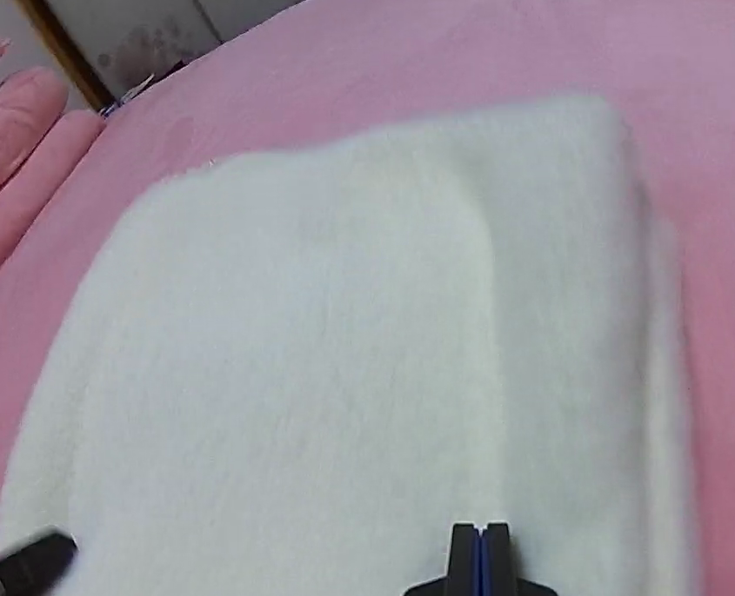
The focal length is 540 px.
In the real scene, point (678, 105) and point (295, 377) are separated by 0.250 metres, point to point.
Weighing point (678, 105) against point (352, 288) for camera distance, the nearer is point (352, 288).
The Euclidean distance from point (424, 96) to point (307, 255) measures 0.231 metres.
